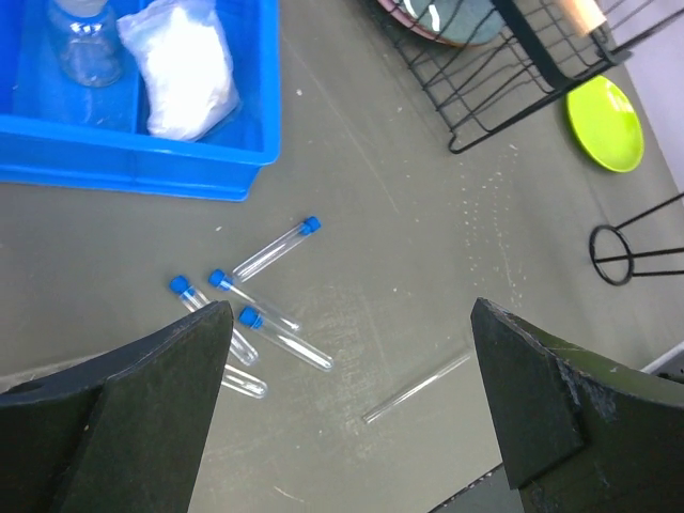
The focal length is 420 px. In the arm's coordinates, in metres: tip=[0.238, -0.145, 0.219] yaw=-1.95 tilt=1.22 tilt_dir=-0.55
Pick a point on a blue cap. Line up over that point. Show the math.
Blue cap: at (250, 317)
Spot straight below the gripper: (245, 353)
Gap right in the picture ≈ 0.001 m
Gap up in the picture ≈ 0.027 m
Picture right, in the arm's axes = (cos(yaw), sin(yaw)) = (cos(-1.95), sin(-1.95)) = (-0.370, -0.929)
Picture up, in the arm's axes = (-sin(yaw), cos(yaw)) = (0.929, -0.370)
Move = gap right · picture right + gap up · picture up = 0.001 · (-0.370, -0.929) + 0.027 · (0.929, -0.370) = (0.025, -0.011) m
New position = tip + move = (0.238, -0.145) + (0.025, -0.011) = (0.263, -0.156) m
Length of the move = √(0.025² + (-0.011)²) = 0.027 m
Lined up before the move (within 0.02 m)? 0.027 ≥ 0.02, so no
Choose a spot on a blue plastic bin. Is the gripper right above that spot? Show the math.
Blue plastic bin: at (70, 134)
Spot straight below the gripper: (245, 353)
Gap right in the picture ≈ -0.123 m
Gap up in the picture ≈ 0.109 m
Picture right, in the arm's axes = (cos(yaw), sin(yaw)) = (cos(-1.95), sin(-1.95)) = (-0.370, -0.929)
Picture up, in the arm's axes = (-sin(yaw), cos(yaw)) = (0.929, -0.370)
Move = gap right · picture right + gap up · picture up = -0.123 · (-0.370, -0.929) + 0.109 · (0.929, -0.370) = (0.147, 0.074) m
New position = tip + move = (0.238, -0.145) + (0.147, 0.074) = (0.385, -0.071) m
Length of the move = √(0.147² + 0.074²) = 0.165 m
Lined up (within 0.02 m)? 0.165 ≥ 0.02, so no
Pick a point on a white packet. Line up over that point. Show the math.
White packet: at (174, 37)
Spot straight below the gripper: (245, 353)
Gap right in the picture ≈ -0.080 m
Gap up in the picture ≈ 0.200 m
Picture right, in the arm's axes = (cos(yaw), sin(yaw)) = (cos(-1.95), sin(-1.95)) = (-0.370, -0.929)
Picture up, in the arm's axes = (-sin(yaw), cos(yaw)) = (0.929, -0.370)
Move = gap right · picture right + gap up · picture up = -0.080 · (-0.370, -0.929) + 0.200 · (0.929, -0.370) = (0.215, 0.000) m
New position = tip + move = (0.238, -0.145) + (0.215, 0.000) = (0.453, -0.145) m
Length of the move = √(0.215² + 0.000²) = 0.215 m
Lined up before the move (within 0.02 m)? 0.215 ≥ 0.02, so no
